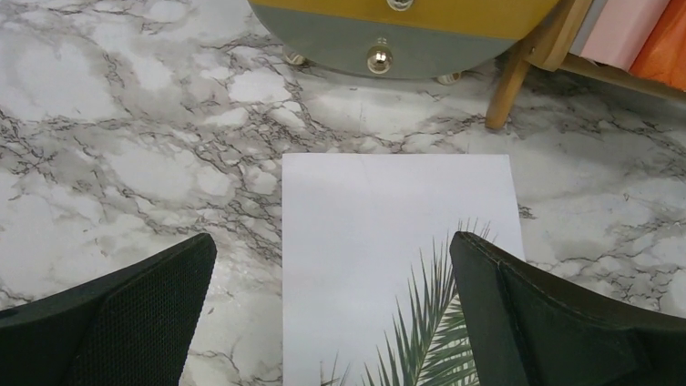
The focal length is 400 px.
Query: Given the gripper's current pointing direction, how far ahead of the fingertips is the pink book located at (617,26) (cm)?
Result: 16.1 centimetres
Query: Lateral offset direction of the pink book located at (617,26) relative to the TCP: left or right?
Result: Right
